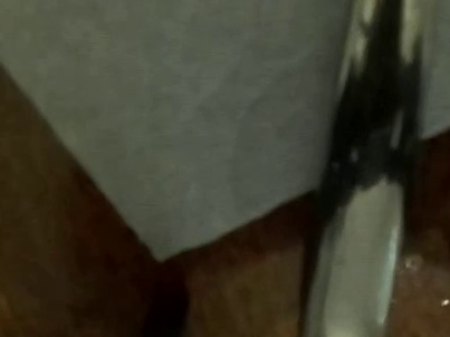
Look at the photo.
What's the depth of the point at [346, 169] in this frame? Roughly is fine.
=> Around 0.13 metres.
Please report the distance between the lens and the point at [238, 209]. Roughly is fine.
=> Around 0.14 metres.
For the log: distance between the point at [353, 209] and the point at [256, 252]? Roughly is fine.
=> Around 0.02 metres.
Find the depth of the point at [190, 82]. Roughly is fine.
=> Around 0.13 metres.
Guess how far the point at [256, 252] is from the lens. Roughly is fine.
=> Around 0.15 metres.
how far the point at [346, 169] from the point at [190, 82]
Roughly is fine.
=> Around 0.03 metres.
